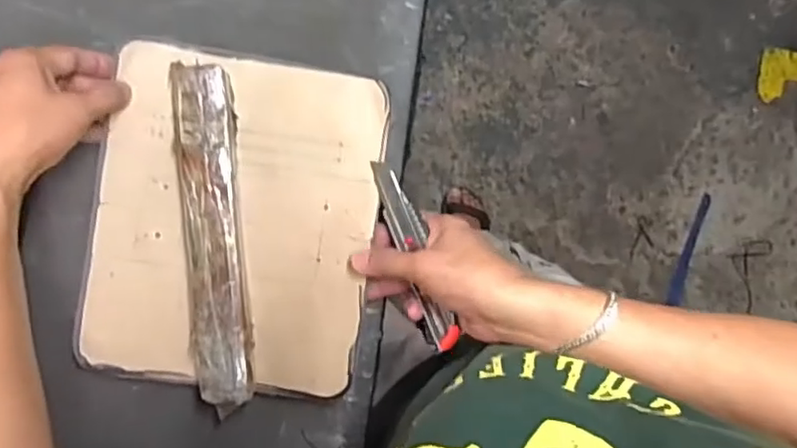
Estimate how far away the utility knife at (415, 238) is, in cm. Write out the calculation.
Opposite edges: (383, 161), (448, 350)
Real size parallel to the image plane ≈ 16.0 cm
Size in pixels = √((448 − 383)² + (350 − 161)²) = 200 px
Focal length ≈ 620 px
Depth = focal length × real size / size in pixels = 620 × 16.0 / 200 = 49.6 cm
